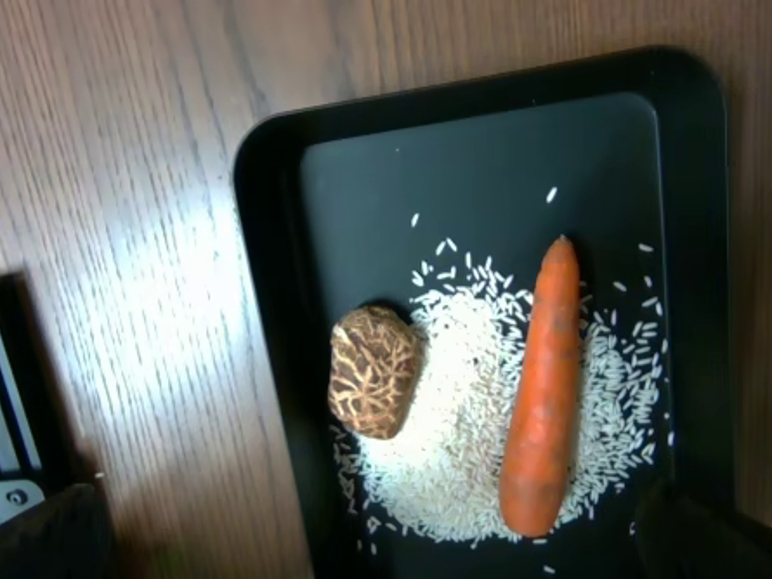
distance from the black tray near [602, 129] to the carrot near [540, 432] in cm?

13 centimeters.

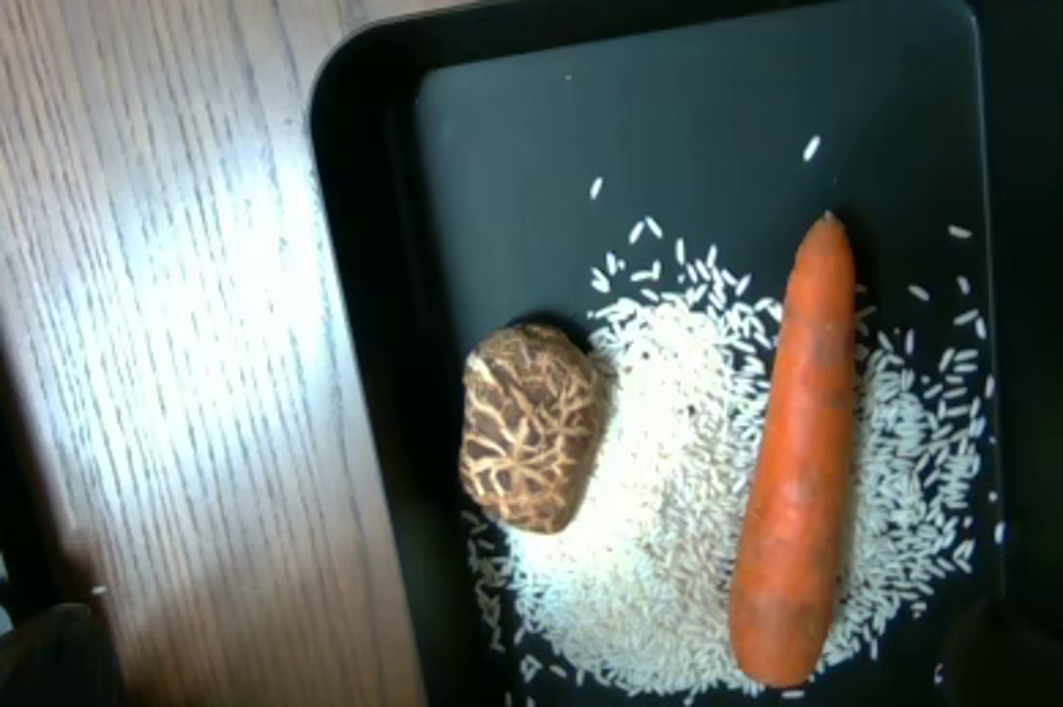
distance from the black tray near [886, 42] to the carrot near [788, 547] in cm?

14 centimeters.

